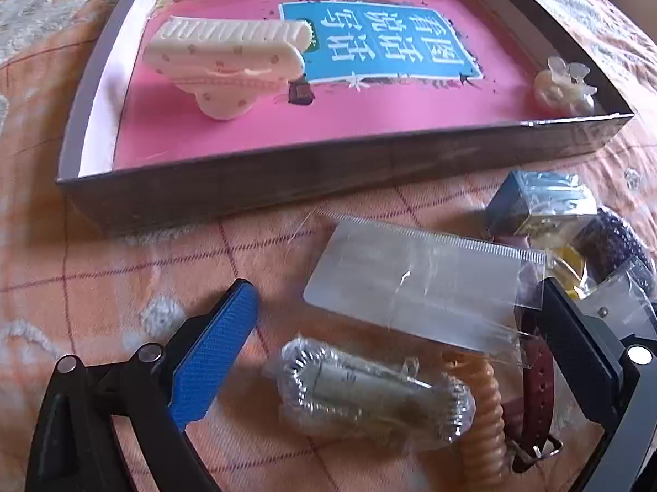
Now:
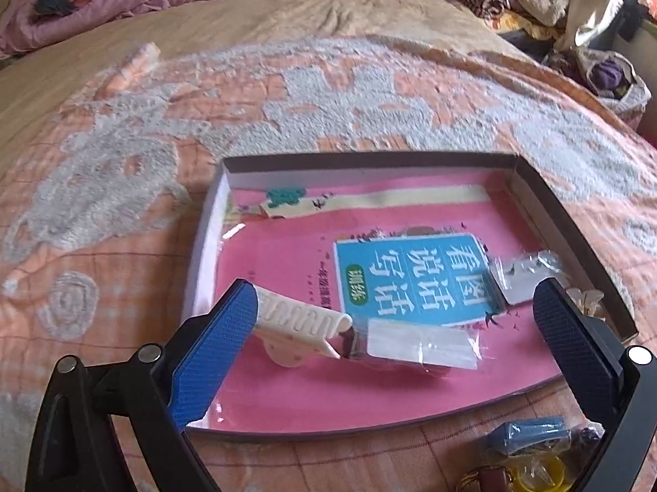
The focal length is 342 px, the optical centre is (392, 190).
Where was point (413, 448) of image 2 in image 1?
[391, 217]
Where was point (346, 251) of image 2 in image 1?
[294, 9]
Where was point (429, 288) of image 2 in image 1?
[392, 41]
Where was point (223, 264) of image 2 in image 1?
[149, 36]
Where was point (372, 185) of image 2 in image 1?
out of view
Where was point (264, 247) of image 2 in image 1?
[198, 15]
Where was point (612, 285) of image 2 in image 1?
[595, 67]
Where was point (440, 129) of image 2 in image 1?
out of view
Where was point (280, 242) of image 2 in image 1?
[217, 9]
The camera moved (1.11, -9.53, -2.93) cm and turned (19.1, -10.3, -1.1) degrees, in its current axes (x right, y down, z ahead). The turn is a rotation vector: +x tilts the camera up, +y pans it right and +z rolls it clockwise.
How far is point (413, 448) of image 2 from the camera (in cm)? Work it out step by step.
Match in image 1: (391, 217)
Lens distortion: too large to triangulate
Depth: about 15.9 cm
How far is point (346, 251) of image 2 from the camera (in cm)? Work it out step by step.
Match in image 1: (294, 9)
Lens distortion: too large to triangulate
Depth: about 26.0 cm
